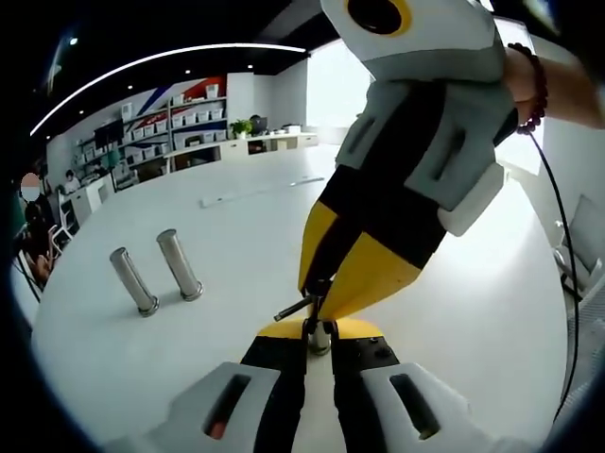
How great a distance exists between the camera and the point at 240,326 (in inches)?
5.40

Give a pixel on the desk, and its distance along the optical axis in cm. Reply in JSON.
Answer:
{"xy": [236, 227], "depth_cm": 27.4}

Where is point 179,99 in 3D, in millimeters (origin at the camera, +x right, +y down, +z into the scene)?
(-3264, -3129, 3171)

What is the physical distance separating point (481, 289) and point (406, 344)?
12.3 cm

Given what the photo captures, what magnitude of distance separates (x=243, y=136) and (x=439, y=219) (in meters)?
3.309

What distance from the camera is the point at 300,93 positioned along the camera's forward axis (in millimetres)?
3797

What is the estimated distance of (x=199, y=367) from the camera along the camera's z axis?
0.099 m

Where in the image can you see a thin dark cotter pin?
(295,309)

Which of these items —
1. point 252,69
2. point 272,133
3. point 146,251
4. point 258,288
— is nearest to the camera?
point 258,288

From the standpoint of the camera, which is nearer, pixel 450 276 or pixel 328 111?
pixel 450 276

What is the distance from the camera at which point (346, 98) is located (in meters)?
2.943

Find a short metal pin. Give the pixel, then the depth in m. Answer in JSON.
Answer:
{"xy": [322, 337], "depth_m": 0.116}

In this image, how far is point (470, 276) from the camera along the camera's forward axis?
177 millimetres

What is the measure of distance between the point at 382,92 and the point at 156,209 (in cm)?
48.3

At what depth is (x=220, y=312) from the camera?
0.480 ft

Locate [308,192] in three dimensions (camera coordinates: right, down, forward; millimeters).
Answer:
(-14, -78, 407)

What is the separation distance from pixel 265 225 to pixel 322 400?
0.235 m

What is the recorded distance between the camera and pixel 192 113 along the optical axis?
3513 mm

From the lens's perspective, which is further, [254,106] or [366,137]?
[254,106]

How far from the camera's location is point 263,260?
0.696ft
